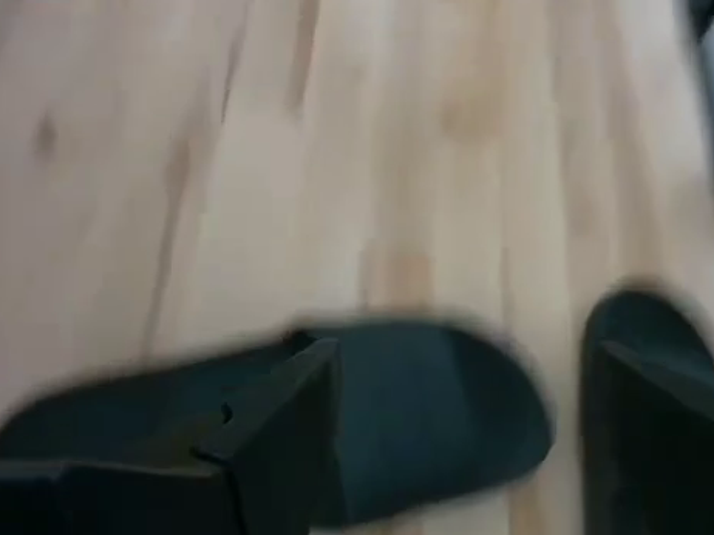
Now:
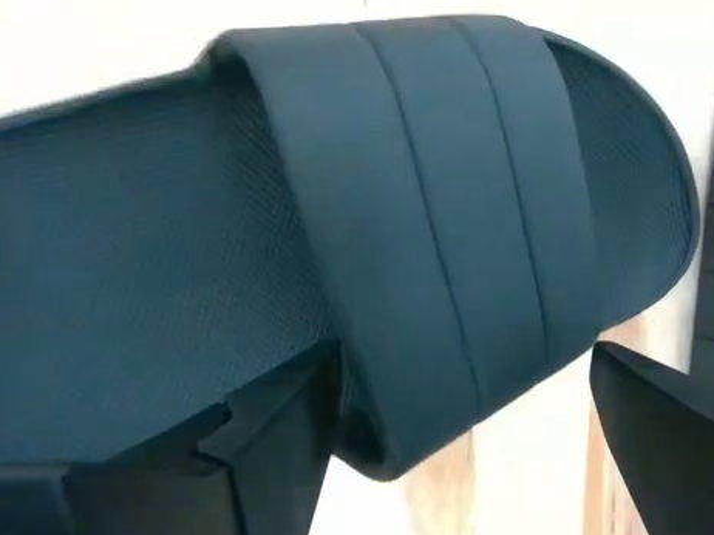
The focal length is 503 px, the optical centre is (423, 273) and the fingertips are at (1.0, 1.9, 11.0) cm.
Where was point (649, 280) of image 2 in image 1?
[523, 461]
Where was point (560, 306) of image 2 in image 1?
[443, 457]
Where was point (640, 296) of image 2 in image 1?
[516, 469]
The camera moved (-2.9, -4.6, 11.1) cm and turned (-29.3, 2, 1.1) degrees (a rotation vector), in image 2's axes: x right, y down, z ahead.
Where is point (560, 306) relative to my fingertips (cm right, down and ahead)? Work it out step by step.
Same point in image 1: (443, 457)
Lens distortion: small
Without the rotation = (443, 457) rotated by (29.3, -2, -1.1) degrees = (425, 191)
Shift in x = 425 - 560 = -135 px
Pixels from centre = 425 - 423 = 2 px
Depth = (focal length · move right - pixels from centre · move ahead) / shift = (503 · (-2.9) - 2 · 11.1) / (-135) = (-1458.7 - 22.2) / (-135) = -1480.9 / (-135) = 11.0 cm
Right of the camera = (x - centre x) · depth / focal length = (560 - 423) · 11.0 / 503 = 3.0 cm
Down from the camera = (y - centre y) · depth / focal length = (306 - 273) · 11.0 / 503 = 0.7 cm
From the fingertips = (right, down, depth) - fingertips = (3.0, 0.7, 11.0) - (1.0, 1.9, 11.0) = (2.0, -1.2, 0.0) cm
Between the fingers? maybe
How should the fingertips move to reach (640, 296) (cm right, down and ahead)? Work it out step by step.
Same point in image 1: (516, 469)
Lens distortion: small
Without the rotation = (516, 469) rotated by (29.3, -2, -1.1) degrees = (494, 200)
Shift in x = 494 - 640 = -146 px
Pixels from centre = 494 - 423 = 71 px
Depth = (focal length · move right - pixels from centre · move ahead) / shift = (503 · (-2.9) - 71 · 11.1) / (-146) = (-1458.7 - 788.1) / (-146) = -2246.8 / (-146) = 15.4 cm
Right of the camera = (x - centre x) · depth / focal length = (640 - 423) · 15.4 / 503 = 6.6 cm
Down from the camera = (y - centre y) · depth / focal length = (296 - 273) · 15.4 / 503 = 0.7 cm
From the fingertips = (right, down, depth) - fingertips = (6.6, 0.7, 15.4) - (1.0, 1.9, 11.0) = (5.6, -1.2, 4.4) cm
Between the fingers? no
